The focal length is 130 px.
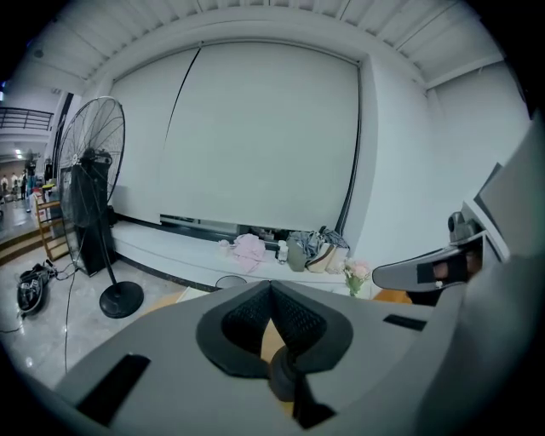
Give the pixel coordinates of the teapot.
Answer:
[285, 375]

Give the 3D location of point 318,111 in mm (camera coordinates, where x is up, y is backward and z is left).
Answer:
(842, -782, -366)

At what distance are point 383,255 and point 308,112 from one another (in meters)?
1.303

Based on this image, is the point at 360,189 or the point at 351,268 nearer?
the point at 351,268

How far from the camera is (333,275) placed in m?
0.898

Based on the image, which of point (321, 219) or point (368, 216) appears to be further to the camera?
point (321, 219)

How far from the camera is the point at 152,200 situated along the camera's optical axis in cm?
88.7

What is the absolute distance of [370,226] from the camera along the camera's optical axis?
80.1 cm

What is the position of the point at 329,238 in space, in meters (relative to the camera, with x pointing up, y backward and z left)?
(-0.145, -0.935, -0.451)

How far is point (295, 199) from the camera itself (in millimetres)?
957

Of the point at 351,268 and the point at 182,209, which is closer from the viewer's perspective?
the point at 351,268

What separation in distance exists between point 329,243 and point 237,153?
917 millimetres

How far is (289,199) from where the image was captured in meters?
0.954

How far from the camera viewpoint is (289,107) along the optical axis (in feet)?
2.534

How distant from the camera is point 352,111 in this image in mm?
777

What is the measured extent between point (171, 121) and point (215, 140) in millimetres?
476

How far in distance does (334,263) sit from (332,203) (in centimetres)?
47.7

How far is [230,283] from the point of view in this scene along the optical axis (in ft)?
2.786
